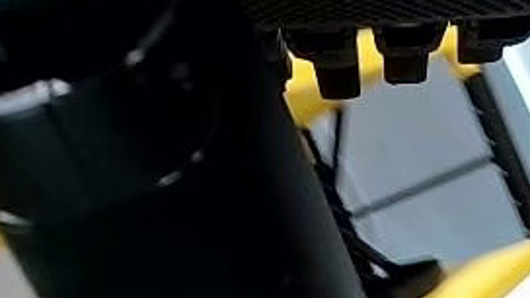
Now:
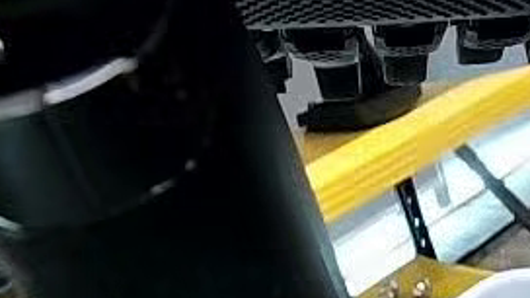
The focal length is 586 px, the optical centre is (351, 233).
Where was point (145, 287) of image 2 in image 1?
on the gripper
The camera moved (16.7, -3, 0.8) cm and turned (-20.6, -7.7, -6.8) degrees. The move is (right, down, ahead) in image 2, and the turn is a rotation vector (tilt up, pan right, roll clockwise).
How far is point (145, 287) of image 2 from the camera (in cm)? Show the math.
Same point in image 1: it moves with the camera, so can't triangulate
Depth by eye ≈ 6.0 cm
